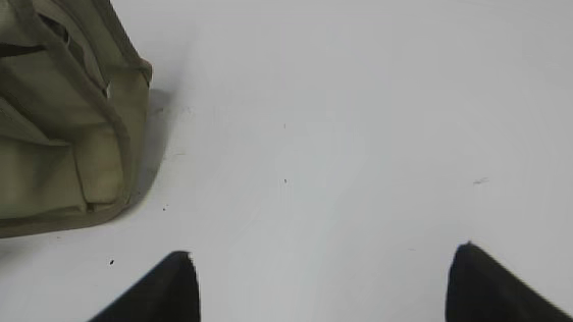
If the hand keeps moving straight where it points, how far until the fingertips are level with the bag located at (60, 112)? 23.0 centimetres.
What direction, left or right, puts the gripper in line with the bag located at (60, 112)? Left.
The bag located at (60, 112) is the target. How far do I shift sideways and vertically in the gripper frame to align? Left 17.0 centimetres, then down 2.1 centimetres.
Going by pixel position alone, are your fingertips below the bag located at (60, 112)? Yes.
